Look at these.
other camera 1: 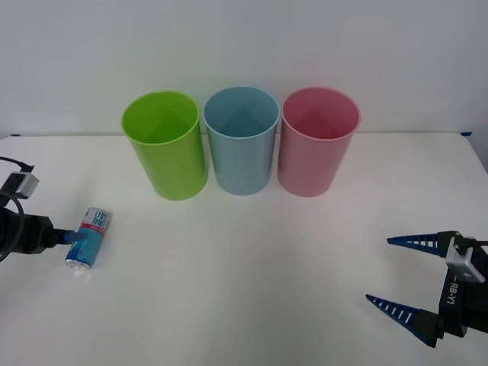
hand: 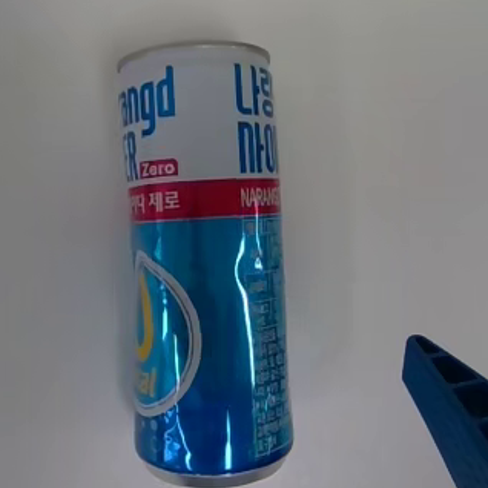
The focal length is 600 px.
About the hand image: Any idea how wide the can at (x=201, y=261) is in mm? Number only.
48
